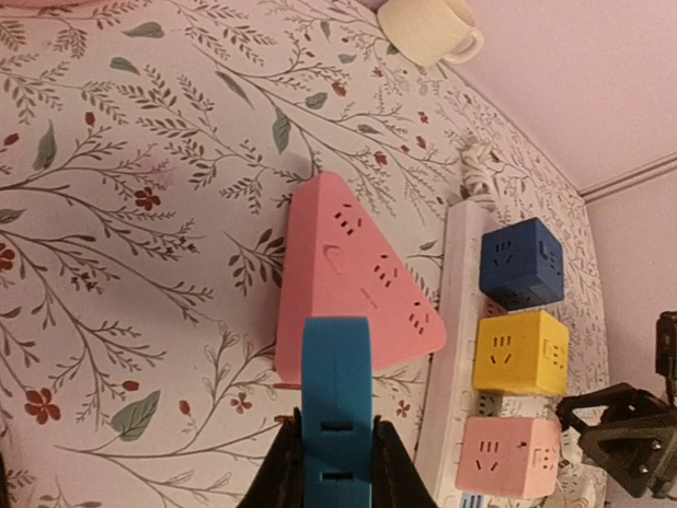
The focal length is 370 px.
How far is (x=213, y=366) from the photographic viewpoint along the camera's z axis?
0.628ft

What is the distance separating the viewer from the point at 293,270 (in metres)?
0.210

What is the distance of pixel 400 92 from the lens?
1.220 feet

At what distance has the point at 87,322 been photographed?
156 mm

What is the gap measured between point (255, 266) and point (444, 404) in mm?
171

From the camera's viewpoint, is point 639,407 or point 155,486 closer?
point 155,486

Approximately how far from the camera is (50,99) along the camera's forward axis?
0.163 m

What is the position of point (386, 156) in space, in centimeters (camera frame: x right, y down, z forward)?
(4.3, -8.8, 32.5)

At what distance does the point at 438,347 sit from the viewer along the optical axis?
254mm

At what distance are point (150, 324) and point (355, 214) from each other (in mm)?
141

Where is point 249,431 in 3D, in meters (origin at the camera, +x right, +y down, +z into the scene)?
(-0.050, 0.101, 0.192)

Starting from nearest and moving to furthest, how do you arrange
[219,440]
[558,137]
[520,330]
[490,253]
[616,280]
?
[219,440] → [520,330] → [490,253] → [558,137] → [616,280]

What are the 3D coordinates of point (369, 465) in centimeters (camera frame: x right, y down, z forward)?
(0.7, 4.7, 7.4)

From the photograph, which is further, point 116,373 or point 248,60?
point 248,60

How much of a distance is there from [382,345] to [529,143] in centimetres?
55.5

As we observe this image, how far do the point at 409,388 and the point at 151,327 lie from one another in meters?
0.190

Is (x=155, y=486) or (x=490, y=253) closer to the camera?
(x=155, y=486)

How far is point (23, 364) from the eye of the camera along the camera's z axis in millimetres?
130

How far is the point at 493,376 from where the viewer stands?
0.846 feet

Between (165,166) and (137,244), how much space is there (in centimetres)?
5.1

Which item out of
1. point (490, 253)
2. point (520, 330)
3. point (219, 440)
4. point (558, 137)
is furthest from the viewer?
point (558, 137)

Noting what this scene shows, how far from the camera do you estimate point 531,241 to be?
0.916 ft

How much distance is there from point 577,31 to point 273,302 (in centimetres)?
54.8
